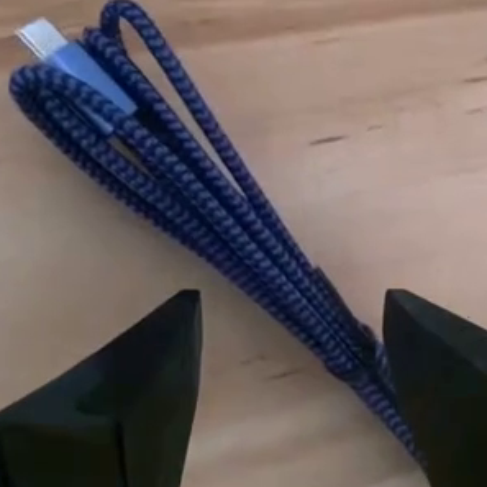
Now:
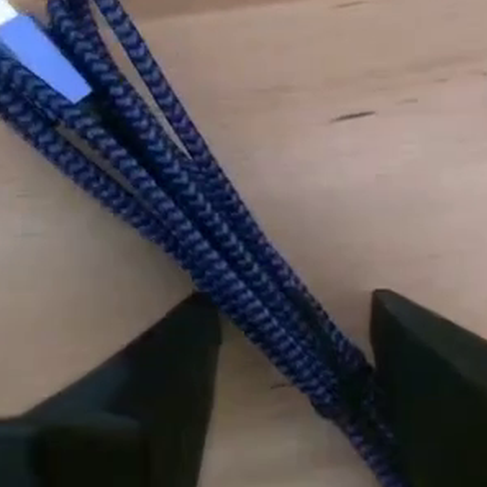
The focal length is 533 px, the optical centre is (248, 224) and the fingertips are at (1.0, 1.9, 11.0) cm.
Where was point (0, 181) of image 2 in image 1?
[14, 198]
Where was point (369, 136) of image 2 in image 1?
[342, 158]
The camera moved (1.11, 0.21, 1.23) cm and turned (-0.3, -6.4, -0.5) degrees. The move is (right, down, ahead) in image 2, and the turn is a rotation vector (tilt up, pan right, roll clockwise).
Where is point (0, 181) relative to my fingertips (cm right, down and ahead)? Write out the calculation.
In image 1: (14, 198)
Lens distortion: small
Corrected for the turn = (14, 198) rotated by (0.3, 6.4, 0.5) degrees = (82, 195)
Shift in x = 82 − 0 = 82 px
Pixels from centre = 82 − 248 = -166 px
Depth = (focal length × move right − pixels from centre × move ahead) ÷ shift = (533 × 1.11 − (-166) × 1.23) ÷ 82 = (591.63 − (-204.18)) ÷ 82 = 795.81 ÷ 82 = 9.7 cm
Right of the camera = (x − centre x) × depth ÷ focal length = (0 − 248) × 9.7 ÷ 533 = -4.5 cm
Down from the camera = (y − centre y) × depth ÷ focal length = (181 − 224) × 9.7 ÷ 533 = -0.8 cm
From the fingertips = (right, down, depth) − fingertips = (-4.5, -0.8, 9.7) − (1.0, 1.9, 11.0) = (-5.5, -2.7, -1.3) cm
If I closed now, would that point be between the fingertips? no
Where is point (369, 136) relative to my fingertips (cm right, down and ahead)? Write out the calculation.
In image 1: (342, 158)
Lens distortion: small
Corrected for the turn = (342, 158) rotated by (0.3, 6.4, 0.5) degrees = (406, 154)
Shift in x = 406 − 369 = 37 px
Pixels from centre = 406 − 248 = 158 px
Depth = (focal length × move right − pixels from centre × move ahead) ÷ shift = (533 × 1.11 − 158 × 1.23) ÷ 37 = (591.63 − 194.34) ÷ 37 = 397.29 ÷ 37 = 10.7 cm
Right of the camera = (x − centre x) × depth ÷ focal length = (369 − 248) × 10.7 ÷ 533 = 2.4 cm
Down from the camera = (y − centre y) × depth ÷ focal length = (136 − 224) × 10.7 ÷ 533 = -1.8 cm
From the fingertips = (right, down, depth) − fingertips = (2.4, -1.8, 10.7) − (1.0, 1.9, 11.0) = (1.4, -3.7, -0.3) cm
If I closed now, would that point be between the fingertips? no
